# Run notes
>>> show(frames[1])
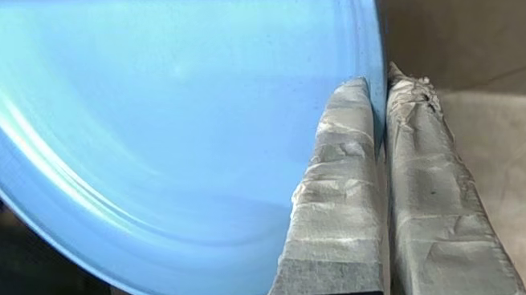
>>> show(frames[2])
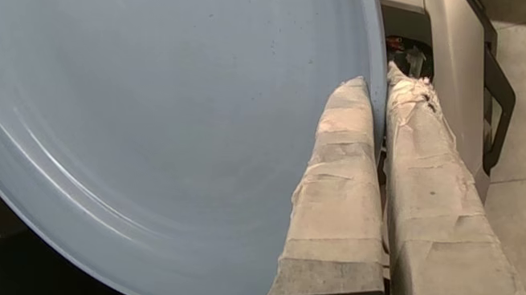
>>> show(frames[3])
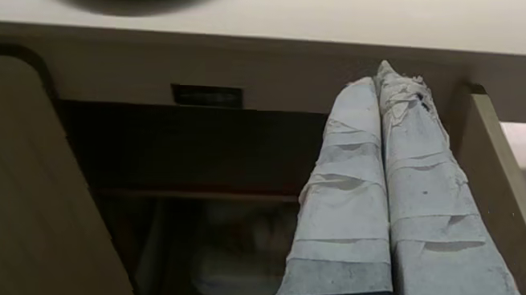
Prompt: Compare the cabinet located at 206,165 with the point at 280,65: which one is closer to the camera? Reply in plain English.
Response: The point at 280,65 is the nearer one.

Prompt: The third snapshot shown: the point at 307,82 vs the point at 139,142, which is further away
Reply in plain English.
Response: The point at 139,142, it's more distant.

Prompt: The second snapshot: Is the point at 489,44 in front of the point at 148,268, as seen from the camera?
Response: No.

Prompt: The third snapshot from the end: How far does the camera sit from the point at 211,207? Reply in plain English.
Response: Somewhere near 8.1 inches.

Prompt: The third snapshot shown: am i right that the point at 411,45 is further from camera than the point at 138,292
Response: No.

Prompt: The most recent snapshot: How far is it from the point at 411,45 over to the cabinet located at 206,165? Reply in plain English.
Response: Approximately 20.1 inches.

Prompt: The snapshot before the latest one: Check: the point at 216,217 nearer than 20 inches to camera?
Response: Yes.

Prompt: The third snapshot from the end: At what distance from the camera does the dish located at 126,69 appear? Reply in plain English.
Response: It's about 7.7 inches away.

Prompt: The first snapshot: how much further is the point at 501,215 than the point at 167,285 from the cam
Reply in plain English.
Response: Something like 17.8 inches.

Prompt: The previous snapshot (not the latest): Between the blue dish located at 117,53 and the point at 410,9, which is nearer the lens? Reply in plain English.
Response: the blue dish located at 117,53

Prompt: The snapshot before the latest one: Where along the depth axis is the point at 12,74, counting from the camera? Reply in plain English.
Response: Estimated at 9.0 inches.

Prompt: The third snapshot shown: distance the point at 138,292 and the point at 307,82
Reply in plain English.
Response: About 22.5 inches.

